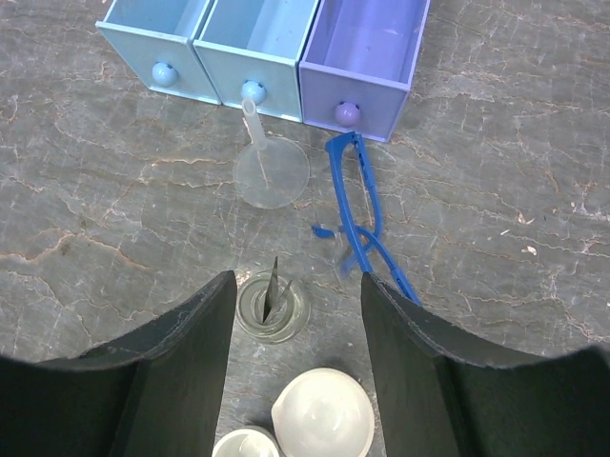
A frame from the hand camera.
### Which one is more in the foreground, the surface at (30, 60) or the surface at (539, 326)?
surface at (539, 326)

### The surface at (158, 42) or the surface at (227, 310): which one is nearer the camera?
surface at (227, 310)

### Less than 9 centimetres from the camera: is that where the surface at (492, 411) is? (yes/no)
yes

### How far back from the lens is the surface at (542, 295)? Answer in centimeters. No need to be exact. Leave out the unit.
27

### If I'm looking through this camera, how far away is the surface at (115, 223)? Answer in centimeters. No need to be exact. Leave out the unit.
31

